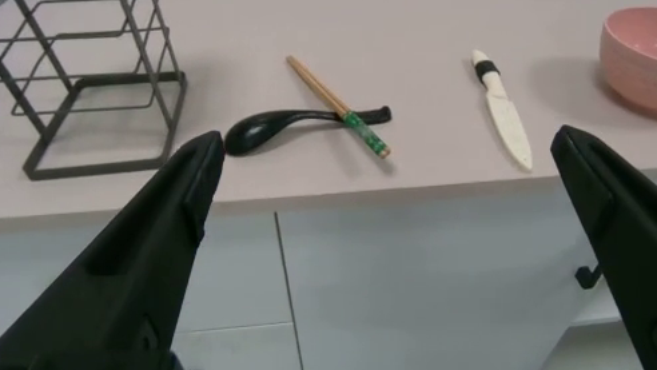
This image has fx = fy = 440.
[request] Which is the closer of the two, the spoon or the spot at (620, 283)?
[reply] the spot at (620, 283)
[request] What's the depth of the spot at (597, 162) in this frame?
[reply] approximately 10.5 cm
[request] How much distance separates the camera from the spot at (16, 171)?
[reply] approximately 41.1 cm
